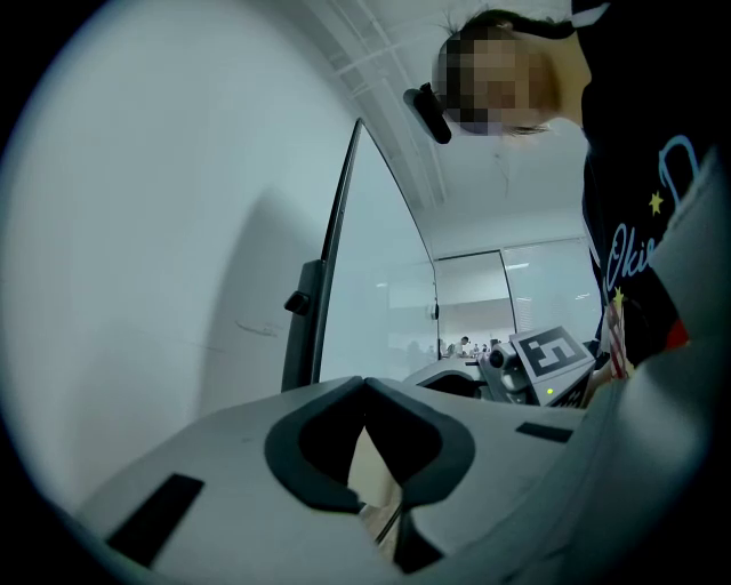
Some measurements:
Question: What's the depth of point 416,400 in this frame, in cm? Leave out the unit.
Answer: 7.2

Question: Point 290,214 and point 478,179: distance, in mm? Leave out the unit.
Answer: 2992

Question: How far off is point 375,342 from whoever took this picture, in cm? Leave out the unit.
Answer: 33.6

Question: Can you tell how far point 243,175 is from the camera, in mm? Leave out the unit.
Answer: 390

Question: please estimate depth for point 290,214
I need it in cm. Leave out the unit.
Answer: 54.1

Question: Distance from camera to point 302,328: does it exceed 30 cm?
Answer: No

